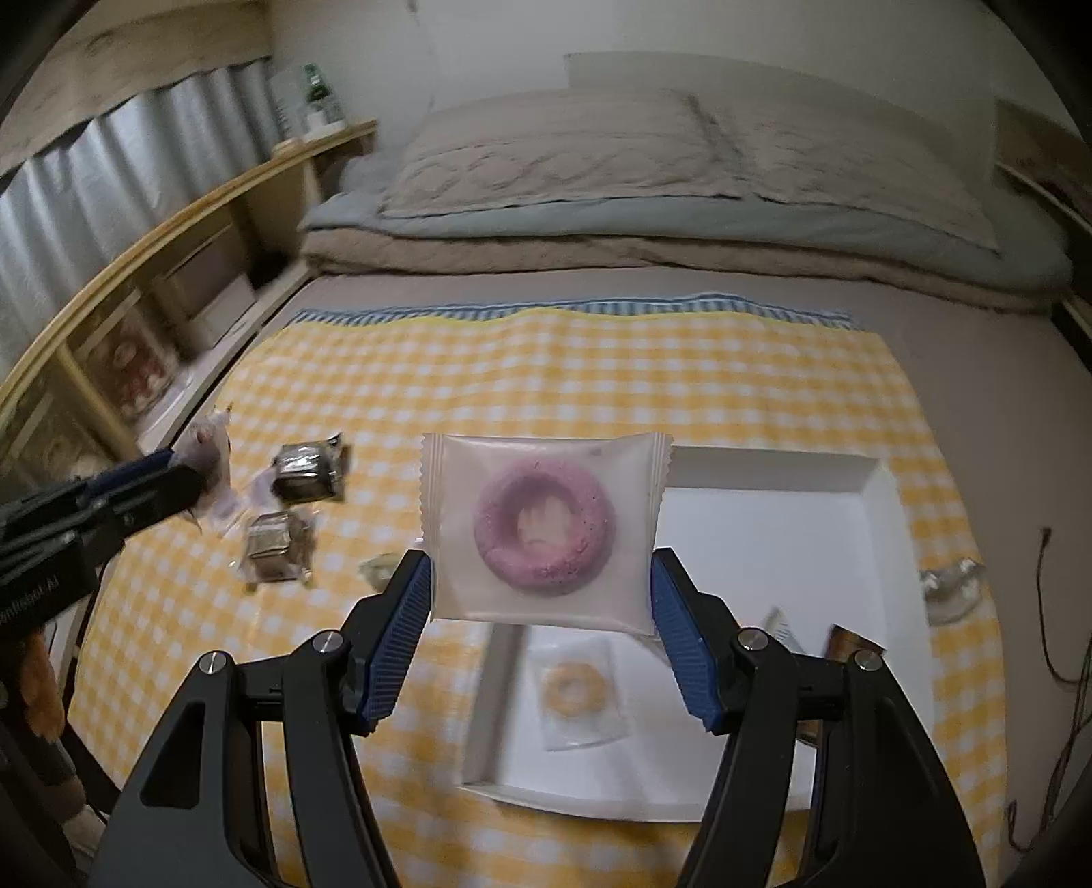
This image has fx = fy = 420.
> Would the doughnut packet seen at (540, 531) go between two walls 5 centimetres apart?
no
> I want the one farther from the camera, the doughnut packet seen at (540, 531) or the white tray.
white tray
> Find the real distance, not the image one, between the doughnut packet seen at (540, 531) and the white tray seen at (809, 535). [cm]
30.5
